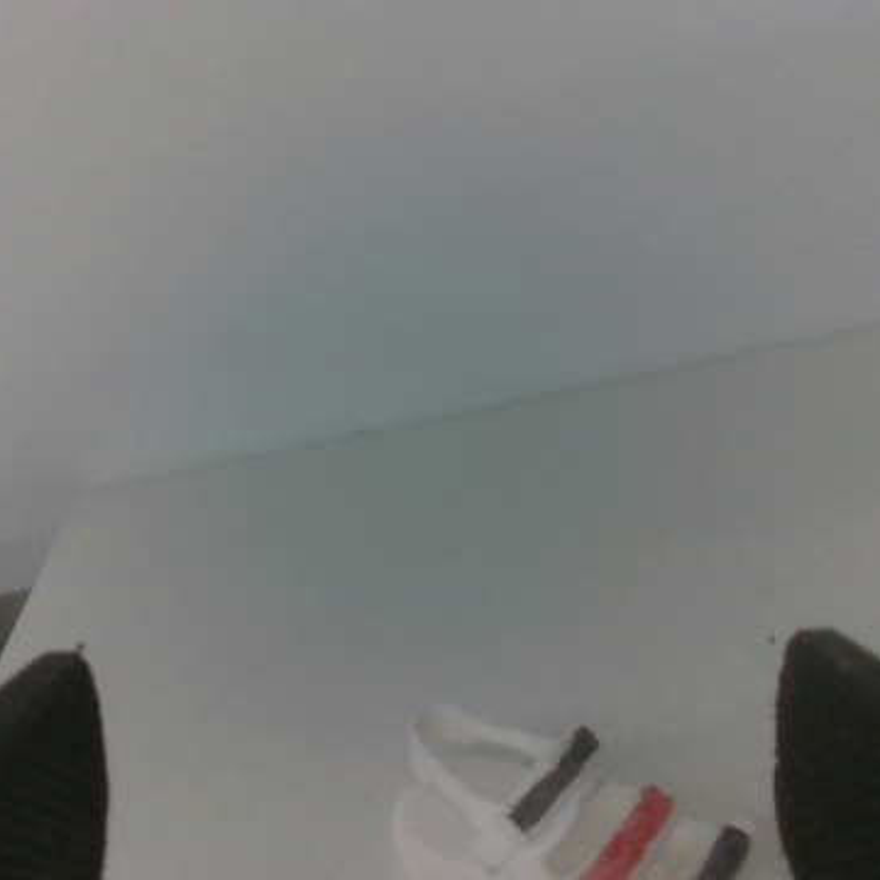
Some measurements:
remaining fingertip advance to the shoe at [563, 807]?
about 17.0 cm

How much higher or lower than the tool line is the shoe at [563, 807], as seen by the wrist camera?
down by 15.7 cm

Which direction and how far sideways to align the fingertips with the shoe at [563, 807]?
right by 4.4 cm

